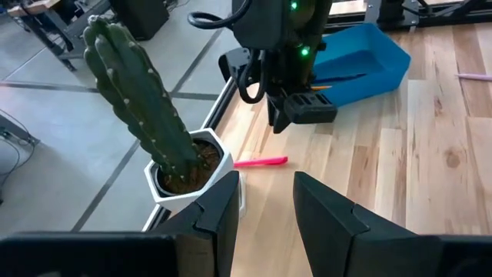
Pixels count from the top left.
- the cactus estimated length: 23.2 cm
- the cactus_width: 6.3 cm
